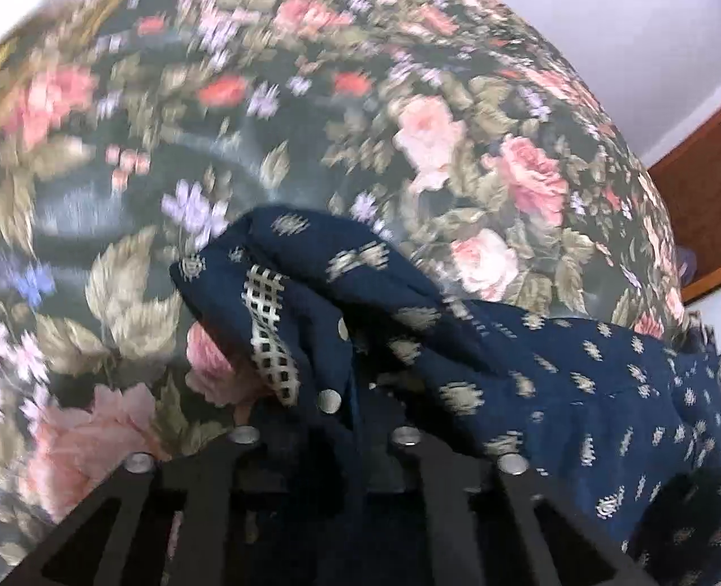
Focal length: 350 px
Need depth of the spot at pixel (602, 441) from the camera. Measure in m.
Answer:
Its depth is about 0.10 metres.
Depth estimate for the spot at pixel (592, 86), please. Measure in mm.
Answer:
Close to 1137 millimetres.
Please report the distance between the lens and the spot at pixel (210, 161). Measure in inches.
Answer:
5 inches from the camera.
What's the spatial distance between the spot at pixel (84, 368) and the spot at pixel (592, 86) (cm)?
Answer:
I get 187 centimetres.
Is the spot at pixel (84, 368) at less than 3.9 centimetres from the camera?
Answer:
Nope
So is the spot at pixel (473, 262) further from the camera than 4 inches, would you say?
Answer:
Yep
